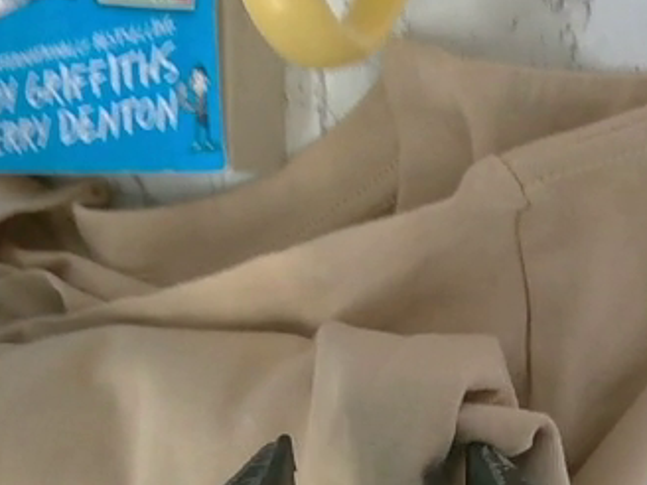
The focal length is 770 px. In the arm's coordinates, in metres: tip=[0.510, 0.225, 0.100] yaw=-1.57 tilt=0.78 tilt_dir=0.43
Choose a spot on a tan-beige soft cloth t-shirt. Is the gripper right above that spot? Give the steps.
Tan-beige soft cloth t-shirt: at (486, 261)
Going straight down, the gripper lands at: (381, 458)
Gap right in the image ≈ 0.006 m
Gap up in the image ≈ 0.036 m
Image right, in the arm's axes = (cos(yaw), sin(yaw)) = (cos(-1.57), sin(-1.57)) = (0.001, -1.000)
Image up, in the arm's axes = (-sin(yaw), cos(yaw)) = (1.000, 0.001)
Move = gap right × image right + gap up × image up = 0.006 × (0.001, -1.000) + 0.036 × (1.000, 0.001) = (0.036, -0.006) m
New position = tip + move = (0.510, 0.225) + (0.036, -0.006) = (0.546, 0.219) m
Distance to move = √(0.036² + (-0.006)²) = 0.036 m
Lined up (within 0.02 m)? 0.036 ≥ 0.02, so no
